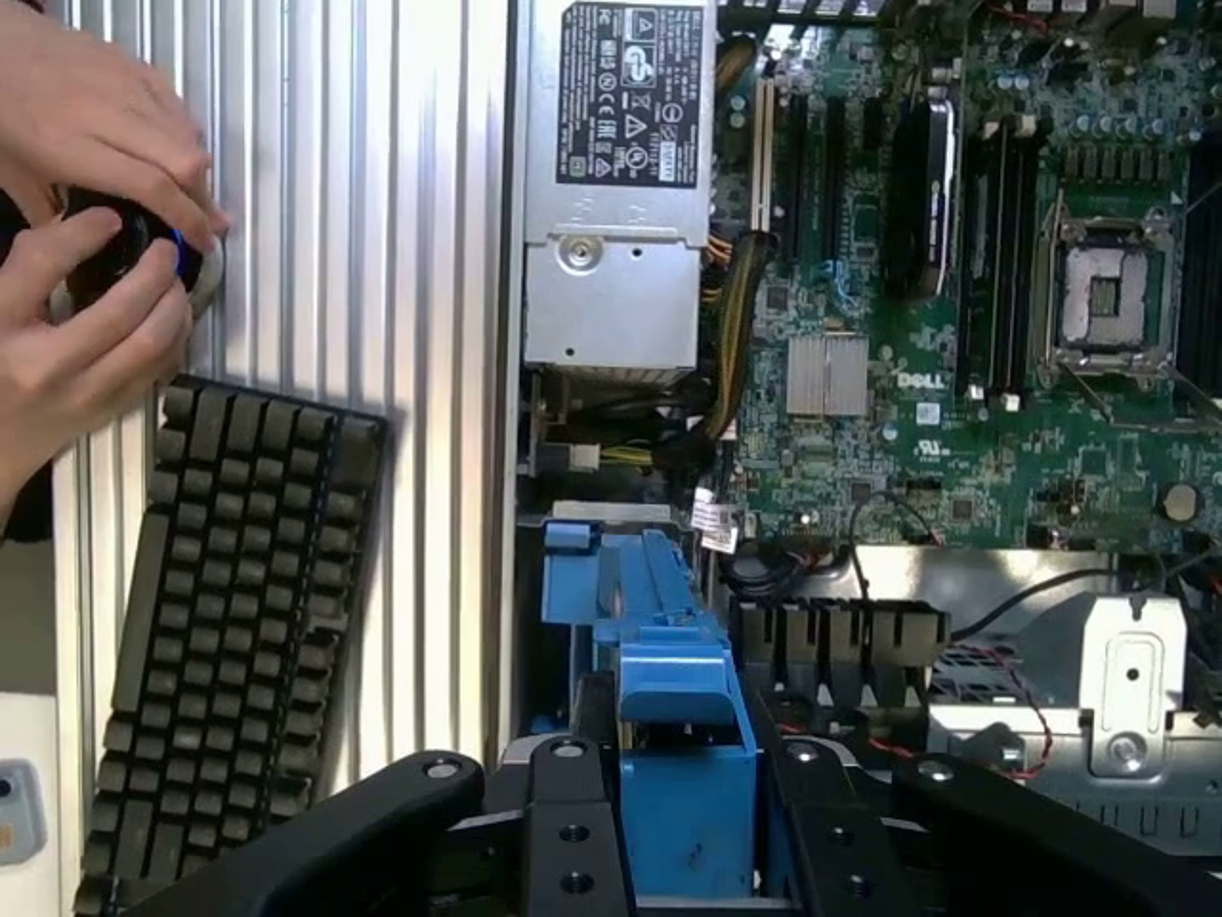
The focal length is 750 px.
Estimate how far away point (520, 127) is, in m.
0.267
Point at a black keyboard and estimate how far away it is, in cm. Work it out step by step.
Location: (249, 574)
Endpoints: (122, 643), (336, 681)
Span in the image = √((336 − 122)² + (681 − 643)²) = 217 px
True span ≈ 12.1 cm
Depth = focal length × true span ÷ span in the image = 750 × 12.1 ÷ 217 = 41.8 cm
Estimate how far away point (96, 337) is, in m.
0.354
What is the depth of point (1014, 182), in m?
0.407
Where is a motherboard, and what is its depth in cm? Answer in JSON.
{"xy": [982, 182], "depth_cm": 39.9}
